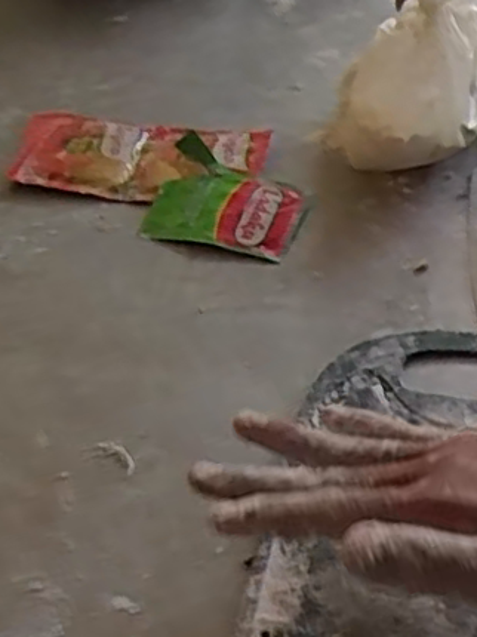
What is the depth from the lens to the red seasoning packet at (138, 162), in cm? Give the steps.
Edges: (18, 149), (262, 169)
Actual size across the view ≈ 16.0 cm
Size in pixels = sqrt((262 - 18)^2 + (169 - 149)^2) = 245 px
Focal length ≈ 880 px
Depth = focal length * actual size / size in pixels = 880 * 16.0 / 245 = 57.5 cm
